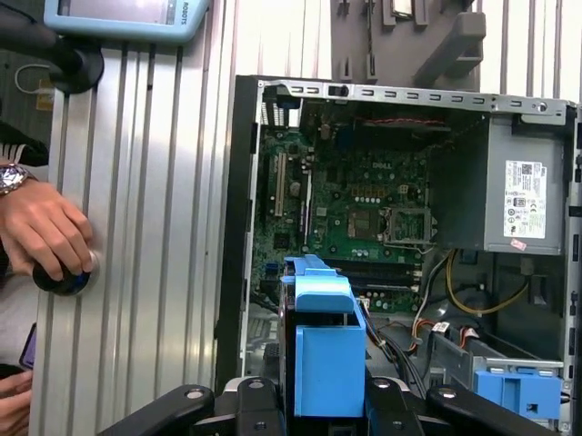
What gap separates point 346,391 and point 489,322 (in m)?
0.48

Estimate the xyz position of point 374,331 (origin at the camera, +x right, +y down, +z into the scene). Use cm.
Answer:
(10.5, 13.4, 44.4)

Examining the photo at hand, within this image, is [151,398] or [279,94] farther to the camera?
[151,398]

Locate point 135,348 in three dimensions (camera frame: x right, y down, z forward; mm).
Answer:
(-219, 180, 510)

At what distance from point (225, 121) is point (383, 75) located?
0.779ft

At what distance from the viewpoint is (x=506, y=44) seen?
1.746 feet

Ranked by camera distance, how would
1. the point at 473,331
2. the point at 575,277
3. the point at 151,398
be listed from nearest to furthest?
the point at 575,277 < the point at 473,331 < the point at 151,398

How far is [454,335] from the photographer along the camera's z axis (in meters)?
0.49

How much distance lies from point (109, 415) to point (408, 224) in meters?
0.50

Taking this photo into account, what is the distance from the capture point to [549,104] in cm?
35.2

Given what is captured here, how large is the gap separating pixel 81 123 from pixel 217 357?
1.321 feet

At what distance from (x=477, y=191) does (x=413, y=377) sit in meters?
0.22

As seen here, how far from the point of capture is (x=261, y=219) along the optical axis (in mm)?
497

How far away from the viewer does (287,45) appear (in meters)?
0.53

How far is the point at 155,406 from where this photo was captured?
0.323 feet

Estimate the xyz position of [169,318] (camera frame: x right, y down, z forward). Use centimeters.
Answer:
(-17.0, 13.7, 51.1)

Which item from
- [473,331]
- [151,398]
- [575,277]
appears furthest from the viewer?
[151,398]

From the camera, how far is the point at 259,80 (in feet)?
1.16

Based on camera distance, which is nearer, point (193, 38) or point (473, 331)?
point (473, 331)

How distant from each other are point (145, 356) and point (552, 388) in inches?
19.18

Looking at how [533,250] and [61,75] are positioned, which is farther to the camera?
[61,75]

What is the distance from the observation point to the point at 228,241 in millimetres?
341

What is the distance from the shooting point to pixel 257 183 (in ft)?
1.64
